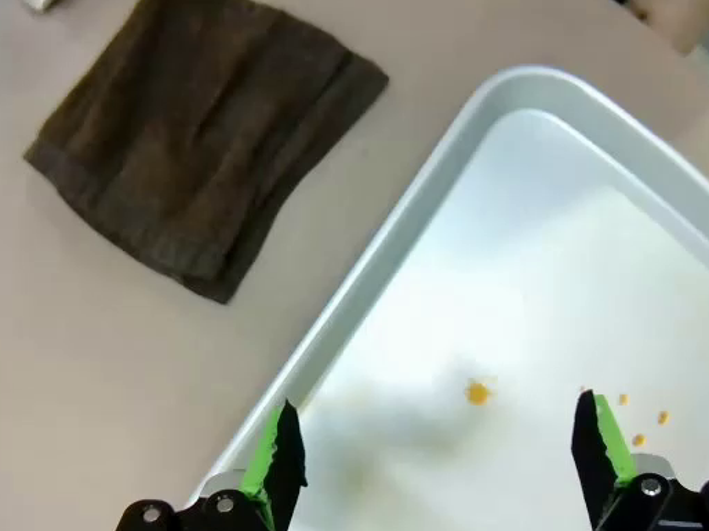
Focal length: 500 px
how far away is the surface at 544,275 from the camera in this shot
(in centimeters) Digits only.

25.1

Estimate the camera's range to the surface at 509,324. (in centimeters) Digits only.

24.7

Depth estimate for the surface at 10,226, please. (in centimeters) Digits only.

25.2

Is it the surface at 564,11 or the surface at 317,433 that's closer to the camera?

surface at 317,433

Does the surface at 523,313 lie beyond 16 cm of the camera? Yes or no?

Yes

